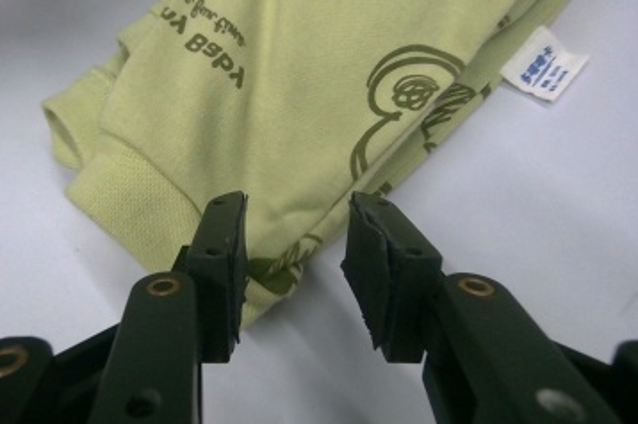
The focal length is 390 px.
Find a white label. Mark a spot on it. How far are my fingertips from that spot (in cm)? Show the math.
Where the fingertips would meet: at (297, 236), depth ≈ 11.2 cm
White label: at (542, 66), depth ≈ 13.8 cm
Forward = object depth − fingertip depth = 13.8 − 11.2 = 2.6 cm
Right of the fingertips ≈ 9.1 cm
Down from the fingertips ≈ -5.9 cm
Straight-line distance = √(forward² + right² + down²) = √(2.6² + 9.1² + (-5.9)²) = 11.2 cm
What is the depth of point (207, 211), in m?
0.09
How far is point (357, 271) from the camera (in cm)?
9.1
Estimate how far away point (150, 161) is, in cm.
10.8
